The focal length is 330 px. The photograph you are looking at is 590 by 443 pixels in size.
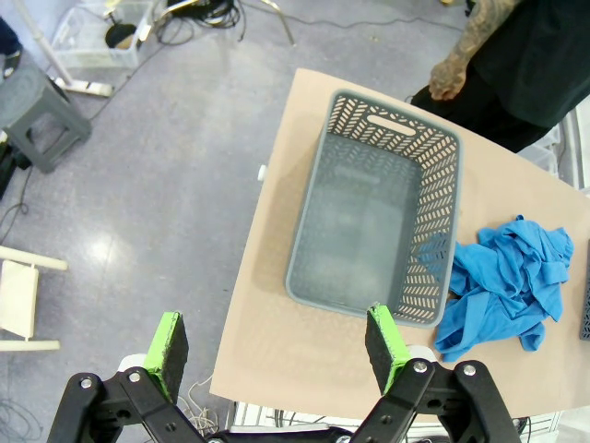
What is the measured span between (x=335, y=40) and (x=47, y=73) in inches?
65.62

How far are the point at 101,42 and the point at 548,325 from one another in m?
2.22

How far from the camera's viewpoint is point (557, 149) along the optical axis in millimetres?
1841

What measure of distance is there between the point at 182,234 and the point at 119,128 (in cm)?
60.5

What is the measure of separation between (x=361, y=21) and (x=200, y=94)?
1.04 metres

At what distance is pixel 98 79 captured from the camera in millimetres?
1395

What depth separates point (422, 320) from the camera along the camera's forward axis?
43.5cm

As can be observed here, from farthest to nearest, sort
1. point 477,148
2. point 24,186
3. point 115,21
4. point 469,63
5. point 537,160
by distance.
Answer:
1. point 537,160
2. point 115,21
3. point 24,186
4. point 469,63
5. point 477,148

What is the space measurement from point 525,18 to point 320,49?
1.25 meters

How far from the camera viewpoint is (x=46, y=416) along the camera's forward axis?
1.06m

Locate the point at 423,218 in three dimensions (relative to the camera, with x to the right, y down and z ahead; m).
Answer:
(0.217, -0.009, 0.536)

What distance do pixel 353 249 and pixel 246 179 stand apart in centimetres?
96.2

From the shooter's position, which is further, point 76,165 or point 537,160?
point 537,160

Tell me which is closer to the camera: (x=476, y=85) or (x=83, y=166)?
(x=476, y=85)

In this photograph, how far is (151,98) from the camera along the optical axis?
1.42 meters

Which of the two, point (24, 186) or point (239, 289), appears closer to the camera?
point (239, 289)

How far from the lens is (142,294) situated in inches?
49.68

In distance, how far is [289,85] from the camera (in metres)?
1.54

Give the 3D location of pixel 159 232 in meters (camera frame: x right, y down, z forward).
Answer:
(-0.565, 0.036, 1.322)

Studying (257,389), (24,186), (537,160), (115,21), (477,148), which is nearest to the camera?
(257,389)

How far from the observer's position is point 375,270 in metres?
0.54

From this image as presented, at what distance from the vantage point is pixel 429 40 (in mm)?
1773

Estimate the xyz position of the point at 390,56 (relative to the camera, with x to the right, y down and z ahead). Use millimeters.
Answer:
(540, -944, 1682)
